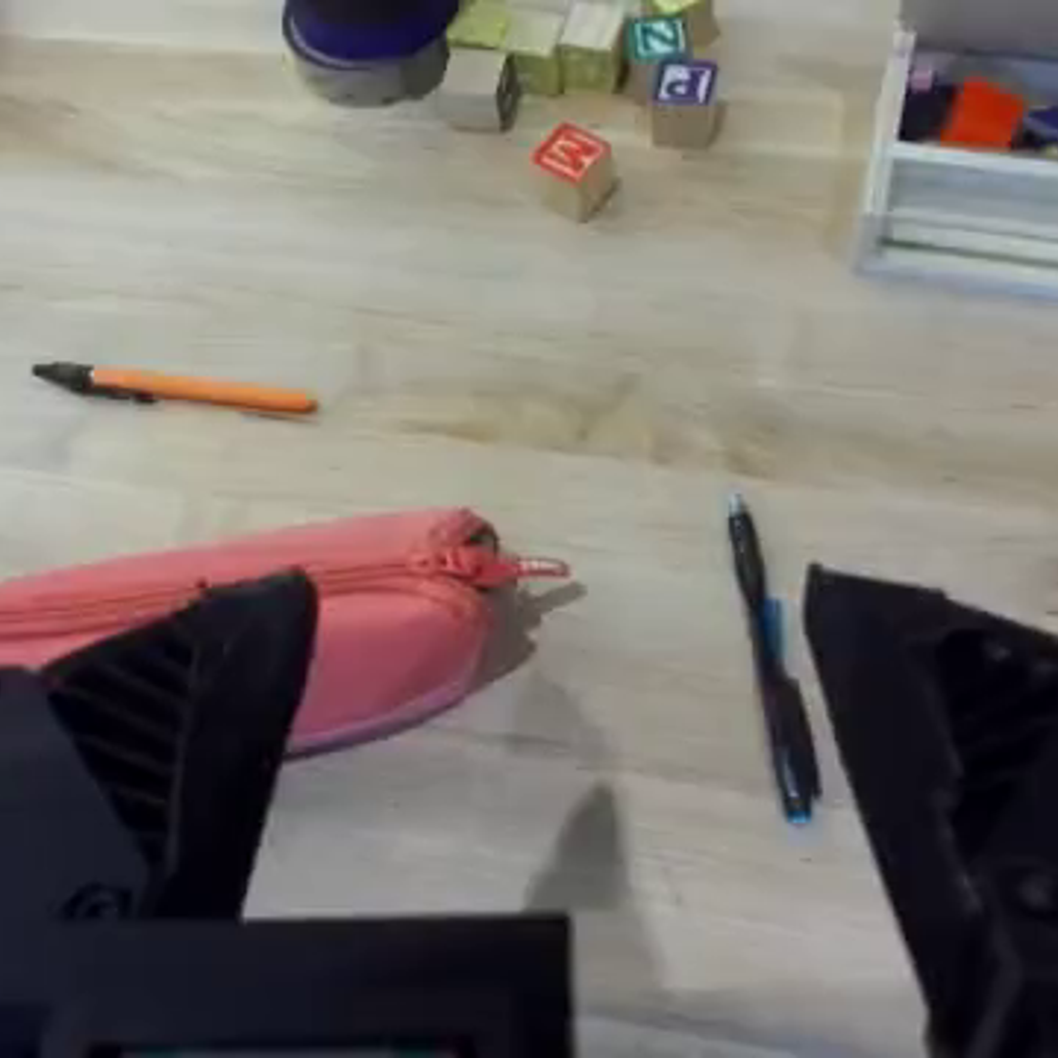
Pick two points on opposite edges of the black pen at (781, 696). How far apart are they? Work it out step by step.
True span ≈ 13.2 cm
Edge pixels: (745, 504), (805, 822)
Span in the image = √((805 - 745)² + (822 - 504)²) = 324 px
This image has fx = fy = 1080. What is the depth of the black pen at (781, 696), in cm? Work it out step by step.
Depth = focal length × true span / span in the image = 1080 × 13.2 / 324 = 44.0 cm
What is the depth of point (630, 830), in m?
0.42
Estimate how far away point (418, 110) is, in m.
0.58
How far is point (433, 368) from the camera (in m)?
0.52
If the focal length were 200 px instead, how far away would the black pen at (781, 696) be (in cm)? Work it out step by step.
Depth = focal length × true span / span in the image = 200 × 13.2 / 324 = 8.1 cm
